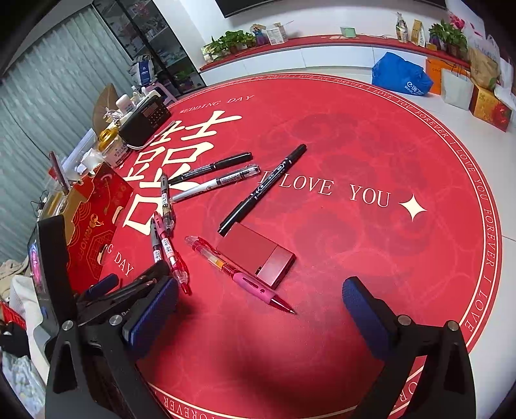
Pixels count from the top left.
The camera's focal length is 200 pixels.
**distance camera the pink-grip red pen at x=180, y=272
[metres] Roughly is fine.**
0.19m

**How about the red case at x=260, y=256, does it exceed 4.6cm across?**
No

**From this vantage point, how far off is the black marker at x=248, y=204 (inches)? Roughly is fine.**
8in

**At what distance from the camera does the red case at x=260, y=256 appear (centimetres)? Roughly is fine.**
17cm

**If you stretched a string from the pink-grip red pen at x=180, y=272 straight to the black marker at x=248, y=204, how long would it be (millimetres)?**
101mm

